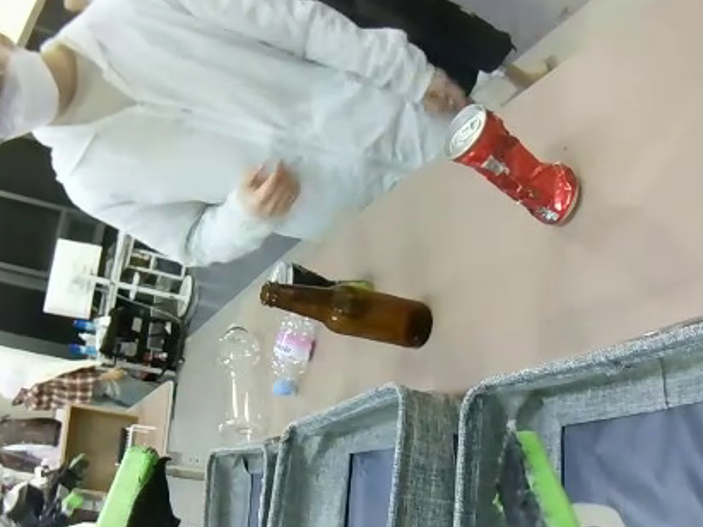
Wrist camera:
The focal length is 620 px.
| Euclidean the surface at (560, 26)–the surface at (654, 363) (cm) | 181 |
| the surface at (549, 283) or the surface at (382, 173) nearer camera | surface at (549, 283) |
| distance from camera to the surface at (560, 26) (cm) | 191 |
| farther from viewpoint the surface at (669, 136) vs the surface at (7, 180) | surface at (7, 180) |
| foreground pick, the surface at (380, 521) vs the surface at (654, 363) | surface at (654, 363) |
| straight-line distance the surface at (382, 173) to the surface at (669, 136) (cm) | 68 |
| the surface at (380, 521) distance from the surface at (7, 180) (cm) | 702 |
